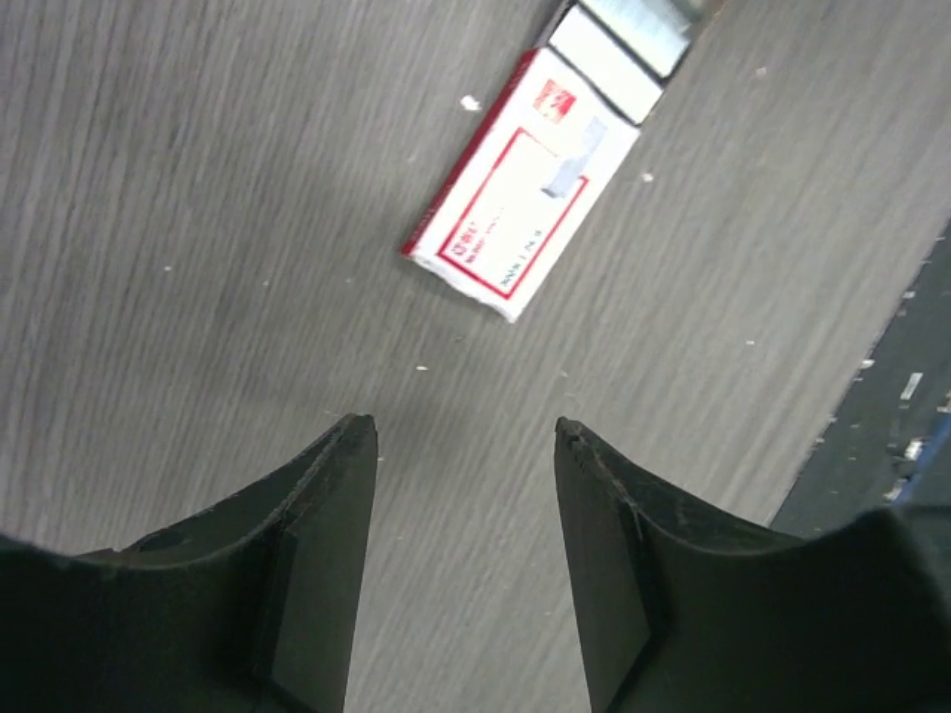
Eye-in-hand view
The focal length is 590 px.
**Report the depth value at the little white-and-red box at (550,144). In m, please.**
That's 0.164 metres.

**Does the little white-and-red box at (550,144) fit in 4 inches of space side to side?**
Yes

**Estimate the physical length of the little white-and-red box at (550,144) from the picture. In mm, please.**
It comes to about 68 millimetres.

